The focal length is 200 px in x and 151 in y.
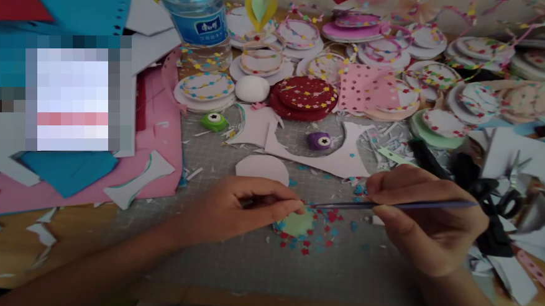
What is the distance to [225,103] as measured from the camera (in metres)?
0.269

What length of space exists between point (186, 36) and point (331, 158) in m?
0.271

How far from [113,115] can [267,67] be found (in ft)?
0.706

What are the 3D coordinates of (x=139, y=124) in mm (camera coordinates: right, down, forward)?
(-178, -51, 258)

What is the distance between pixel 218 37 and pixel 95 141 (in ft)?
0.716

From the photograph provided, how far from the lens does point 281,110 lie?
26.7 centimetres

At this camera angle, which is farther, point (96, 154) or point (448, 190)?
point (96, 154)

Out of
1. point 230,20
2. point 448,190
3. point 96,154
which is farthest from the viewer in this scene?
point 230,20

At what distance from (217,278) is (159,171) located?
17.0 cm

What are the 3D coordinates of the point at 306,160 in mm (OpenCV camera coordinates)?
(45, 13, 264)

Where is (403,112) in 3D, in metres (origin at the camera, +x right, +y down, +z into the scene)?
(0.189, -0.078, 0.283)

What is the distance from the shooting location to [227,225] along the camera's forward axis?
0.166m

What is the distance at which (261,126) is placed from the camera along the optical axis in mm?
268

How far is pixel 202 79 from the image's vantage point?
263 mm

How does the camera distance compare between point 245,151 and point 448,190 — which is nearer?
point 448,190

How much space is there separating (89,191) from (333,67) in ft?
1.268

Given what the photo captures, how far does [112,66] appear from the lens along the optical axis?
8.66 inches

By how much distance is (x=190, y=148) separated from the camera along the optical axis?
25.8 cm

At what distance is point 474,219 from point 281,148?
0.186 meters

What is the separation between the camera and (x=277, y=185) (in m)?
0.183

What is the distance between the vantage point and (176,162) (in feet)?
0.809

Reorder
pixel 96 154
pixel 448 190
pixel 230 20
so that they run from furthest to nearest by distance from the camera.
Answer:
pixel 230 20, pixel 96 154, pixel 448 190
